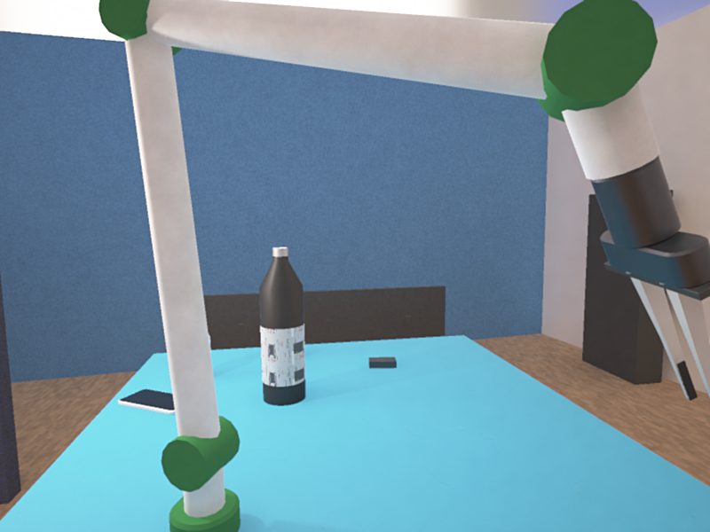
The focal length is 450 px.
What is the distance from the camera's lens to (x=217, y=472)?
1.681 ft

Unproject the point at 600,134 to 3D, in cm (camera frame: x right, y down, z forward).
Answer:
(15.8, -8.5, 28.8)

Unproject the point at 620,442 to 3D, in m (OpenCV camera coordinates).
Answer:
(0.433, 0.287, 0.730)

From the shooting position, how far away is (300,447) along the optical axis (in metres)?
0.726

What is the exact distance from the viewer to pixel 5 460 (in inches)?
73.63

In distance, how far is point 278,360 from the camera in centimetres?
87.8

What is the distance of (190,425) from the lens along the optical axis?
494 mm

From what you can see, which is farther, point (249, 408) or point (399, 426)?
point (249, 408)

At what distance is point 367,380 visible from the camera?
1.020 meters

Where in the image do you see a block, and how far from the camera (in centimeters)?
(382, 363), 110.1 centimeters

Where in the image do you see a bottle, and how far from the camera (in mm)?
(282, 332), 873 mm

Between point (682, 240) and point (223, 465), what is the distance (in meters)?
0.493

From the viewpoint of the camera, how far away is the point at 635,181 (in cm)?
29.3

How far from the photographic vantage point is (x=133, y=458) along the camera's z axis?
69.7 cm

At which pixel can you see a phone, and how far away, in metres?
(150, 401), 0.899 metres

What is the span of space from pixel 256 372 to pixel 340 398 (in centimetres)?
26.3

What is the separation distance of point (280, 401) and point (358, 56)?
0.705m

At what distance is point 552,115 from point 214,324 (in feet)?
4.315

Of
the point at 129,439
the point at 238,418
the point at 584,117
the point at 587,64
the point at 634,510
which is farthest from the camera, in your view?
the point at 238,418

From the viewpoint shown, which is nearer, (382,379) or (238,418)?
(238,418)
